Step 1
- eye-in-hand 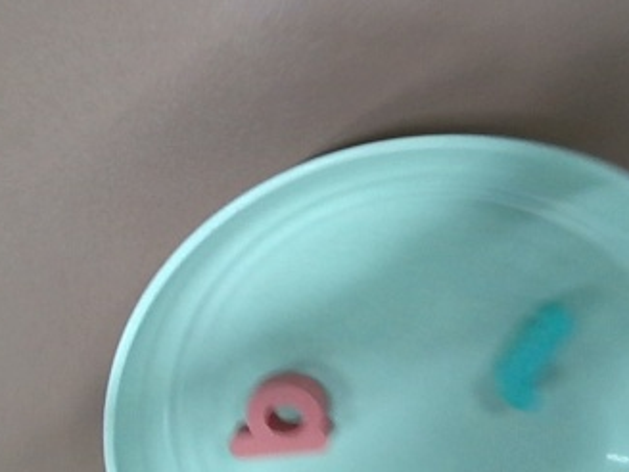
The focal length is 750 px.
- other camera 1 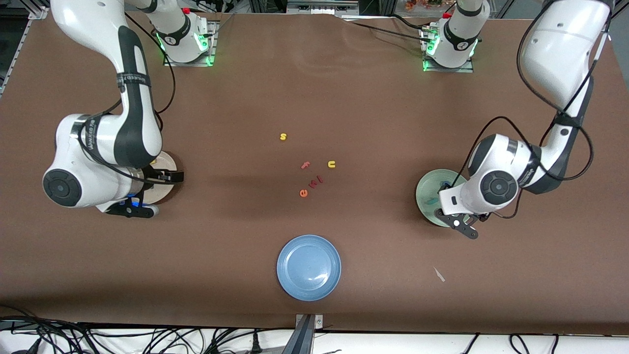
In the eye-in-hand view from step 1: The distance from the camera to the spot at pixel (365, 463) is 0.239 m.
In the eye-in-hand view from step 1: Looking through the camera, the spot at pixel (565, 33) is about 0.200 m away.
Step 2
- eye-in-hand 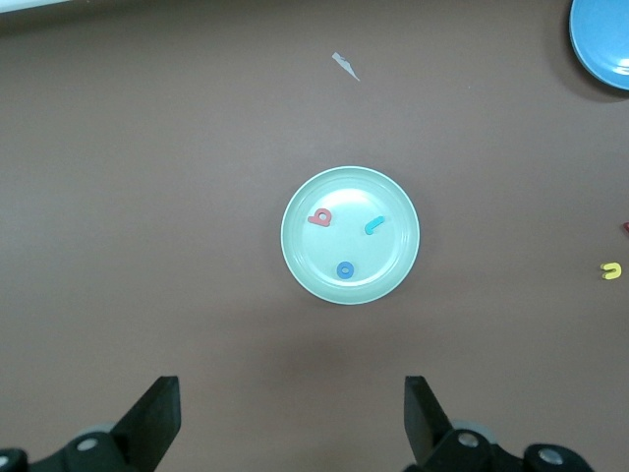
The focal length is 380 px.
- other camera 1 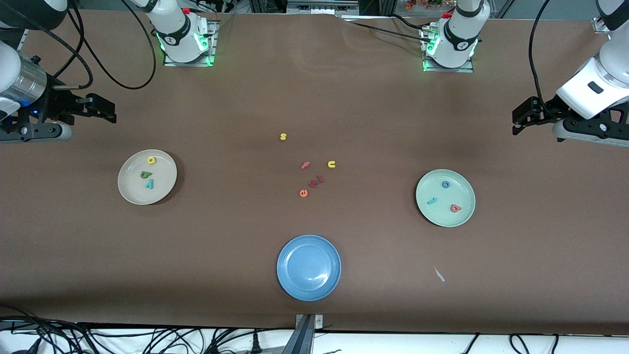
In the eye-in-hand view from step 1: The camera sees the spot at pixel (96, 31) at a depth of 0.213 m.
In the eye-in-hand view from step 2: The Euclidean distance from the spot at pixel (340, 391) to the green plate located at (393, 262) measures 0.217 m.
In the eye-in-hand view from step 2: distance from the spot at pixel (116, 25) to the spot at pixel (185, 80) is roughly 0.128 m
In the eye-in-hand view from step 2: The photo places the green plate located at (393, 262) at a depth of 0.559 m.
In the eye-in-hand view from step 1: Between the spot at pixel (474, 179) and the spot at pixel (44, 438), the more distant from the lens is the spot at pixel (44, 438).
